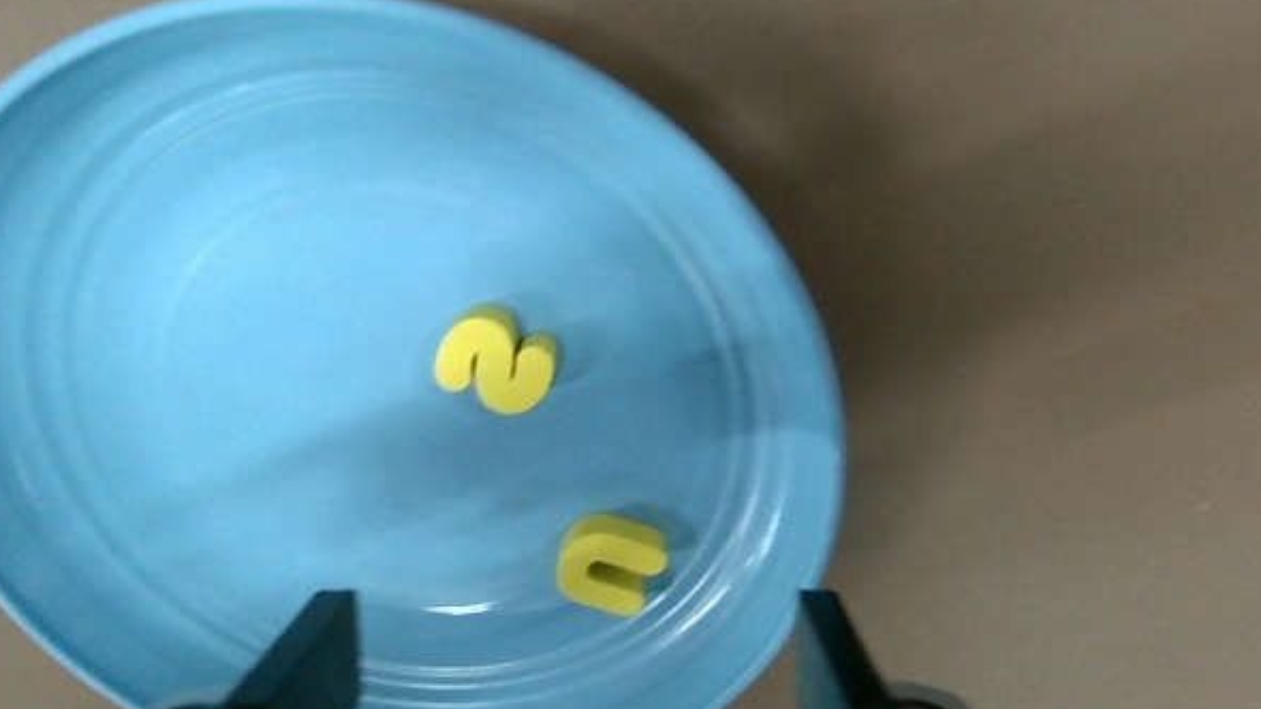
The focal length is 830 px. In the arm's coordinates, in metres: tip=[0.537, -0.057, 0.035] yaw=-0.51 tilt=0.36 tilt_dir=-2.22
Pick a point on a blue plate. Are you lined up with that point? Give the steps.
Blue plate: at (227, 212)
Where the gripper would land: (594, 494)
Gap right in the image: about -0.075 m
Gap up in the image: about 0.070 m
Image right, in the arm's axes = (cos(yaw), sin(yaw)) = (cos(-0.51), sin(-0.51)) = (0.873, -0.488)
Image up, in the arm's axes = (-sin(yaw), cos(yaw)) = (0.488, 0.873)
Move = gap right * image right + gap up * image up = -0.075 * (0.873, -0.488) + 0.070 * (0.488, 0.873) = (-0.031, 0.098) m
New position = tip + move = (0.537, -0.057) + (-0.031, 0.098) = (0.506, 0.041) m
Distance to move = sqrt((-0.031)^2 + 0.098^2) = 0.103 m
Lined up (within 0.02 m)? 0.103 >= 0.02, so no
